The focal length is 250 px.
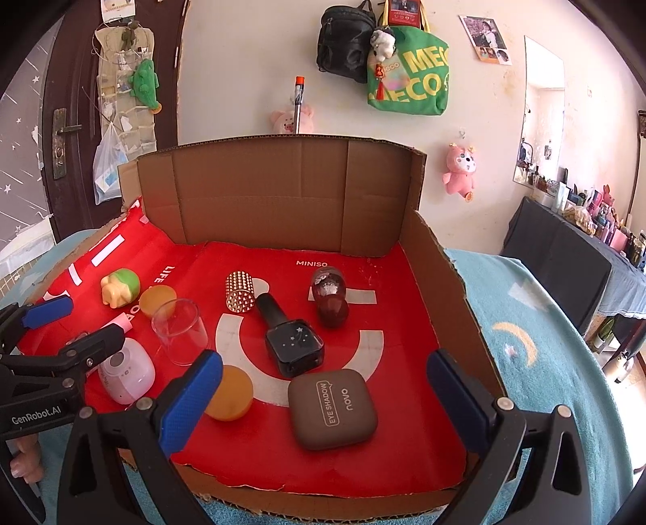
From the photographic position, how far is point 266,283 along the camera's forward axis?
0.25 metres

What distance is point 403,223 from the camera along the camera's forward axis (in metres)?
0.27

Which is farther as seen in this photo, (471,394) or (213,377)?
(213,377)

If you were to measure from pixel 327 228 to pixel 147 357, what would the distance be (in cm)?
22.4

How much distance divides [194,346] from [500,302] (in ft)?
1.06

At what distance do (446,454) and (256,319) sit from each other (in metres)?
0.18

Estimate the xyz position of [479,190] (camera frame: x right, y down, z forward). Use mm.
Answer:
(748, -431, 964)

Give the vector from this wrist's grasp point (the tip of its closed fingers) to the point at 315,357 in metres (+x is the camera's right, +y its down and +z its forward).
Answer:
(-0.006, 0.015, 0.031)

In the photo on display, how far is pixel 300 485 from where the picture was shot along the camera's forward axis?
0.321ft

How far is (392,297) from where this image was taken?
0.23 metres

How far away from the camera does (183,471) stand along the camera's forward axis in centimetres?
8.7

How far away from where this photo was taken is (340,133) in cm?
93.9

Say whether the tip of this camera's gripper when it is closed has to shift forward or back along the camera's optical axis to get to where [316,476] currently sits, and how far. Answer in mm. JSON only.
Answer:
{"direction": "back", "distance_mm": 26}

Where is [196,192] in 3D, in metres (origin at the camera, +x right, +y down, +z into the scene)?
(-0.158, -0.108, 0.263)

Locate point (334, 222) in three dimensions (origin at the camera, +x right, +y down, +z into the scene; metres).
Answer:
(0.012, -0.066, 0.275)

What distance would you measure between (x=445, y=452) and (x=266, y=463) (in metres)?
0.10

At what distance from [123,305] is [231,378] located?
160 millimetres

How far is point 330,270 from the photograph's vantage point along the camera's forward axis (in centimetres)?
22.1

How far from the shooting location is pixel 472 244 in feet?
3.70

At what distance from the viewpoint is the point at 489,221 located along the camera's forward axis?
3.400 ft

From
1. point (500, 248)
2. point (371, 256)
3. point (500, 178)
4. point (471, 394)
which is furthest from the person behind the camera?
point (500, 248)

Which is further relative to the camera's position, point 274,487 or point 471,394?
point 274,487

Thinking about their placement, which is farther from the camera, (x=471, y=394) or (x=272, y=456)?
(x=272, y=456)

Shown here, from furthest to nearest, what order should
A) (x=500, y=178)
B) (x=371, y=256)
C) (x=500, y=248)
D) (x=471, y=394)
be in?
1. (x=500, y=248)
2. (x=500, y=178)
3. (x=371, y=256)
4. (x=471, y=394)

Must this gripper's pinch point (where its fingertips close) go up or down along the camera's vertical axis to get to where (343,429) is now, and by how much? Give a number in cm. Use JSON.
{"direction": "down", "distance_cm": 4.3}

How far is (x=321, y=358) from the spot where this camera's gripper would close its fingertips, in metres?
0.04

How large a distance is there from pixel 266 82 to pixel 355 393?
121.8 cm
